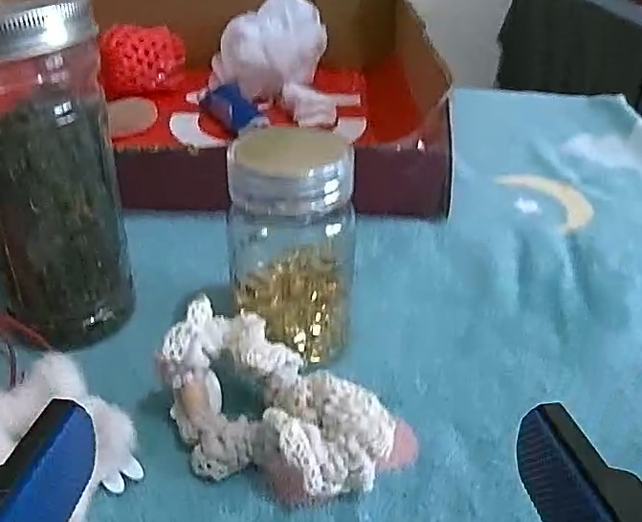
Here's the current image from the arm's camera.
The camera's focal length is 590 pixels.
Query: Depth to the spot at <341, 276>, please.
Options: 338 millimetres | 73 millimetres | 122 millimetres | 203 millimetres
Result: 203 millimetres
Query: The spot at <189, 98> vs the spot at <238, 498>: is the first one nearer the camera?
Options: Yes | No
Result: No
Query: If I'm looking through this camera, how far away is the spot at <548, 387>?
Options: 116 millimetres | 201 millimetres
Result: 201 millimetres
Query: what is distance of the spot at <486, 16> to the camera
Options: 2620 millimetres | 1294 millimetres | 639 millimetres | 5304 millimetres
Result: 1294 millimetres
